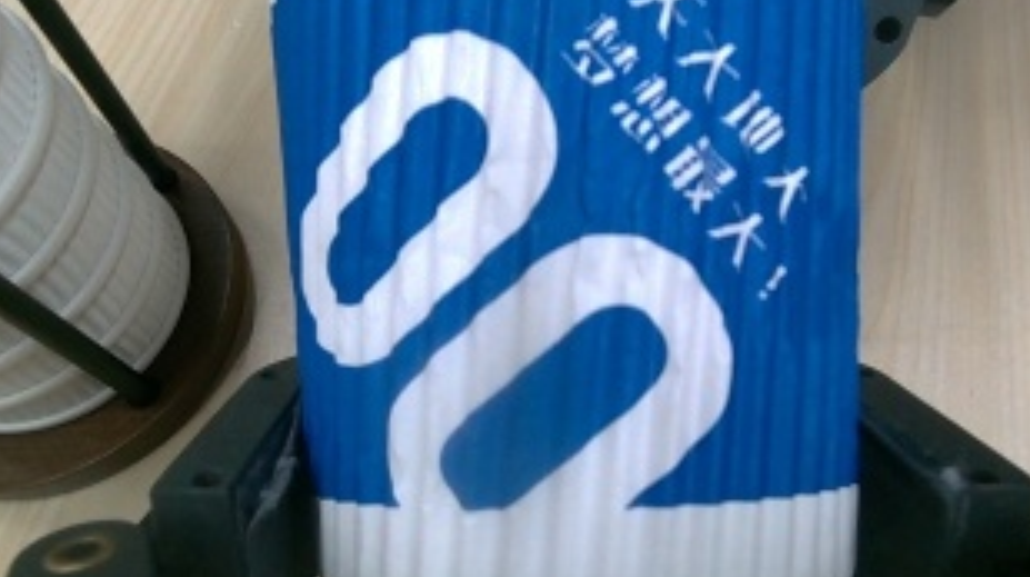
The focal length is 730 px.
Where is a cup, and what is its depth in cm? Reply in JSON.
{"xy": [571, 118], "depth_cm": 5.3}
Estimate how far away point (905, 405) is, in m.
0.077
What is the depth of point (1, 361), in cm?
14.8
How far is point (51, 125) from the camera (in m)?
0.138
